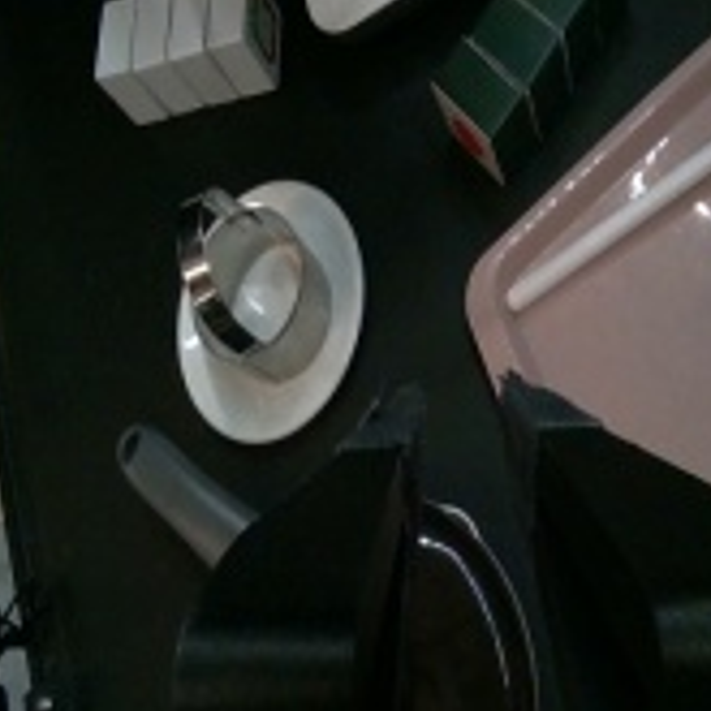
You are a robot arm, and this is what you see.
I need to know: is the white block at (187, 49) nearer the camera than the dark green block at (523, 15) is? No
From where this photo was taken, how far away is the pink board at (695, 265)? 10.8in.
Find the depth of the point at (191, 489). The point at (191, 489) sits about 12.1in away.
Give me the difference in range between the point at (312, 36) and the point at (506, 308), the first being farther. By about 3.3in.
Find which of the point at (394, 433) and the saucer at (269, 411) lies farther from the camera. The saucer at (269, 411) is the more distant one.
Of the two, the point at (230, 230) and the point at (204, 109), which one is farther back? The point at (204, 109) is more distant.
